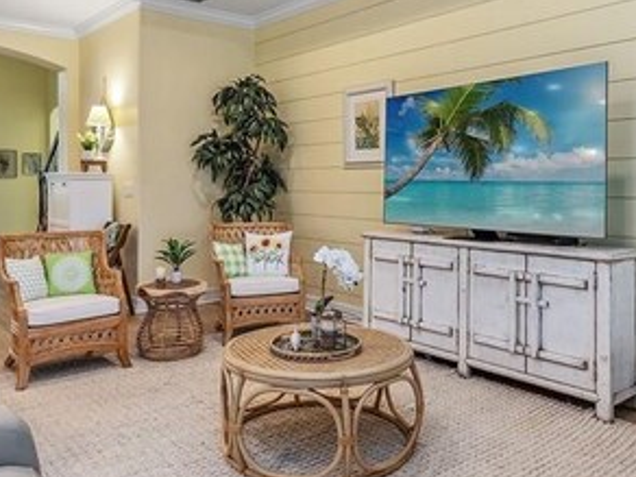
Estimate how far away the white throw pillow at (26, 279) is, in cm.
387.2
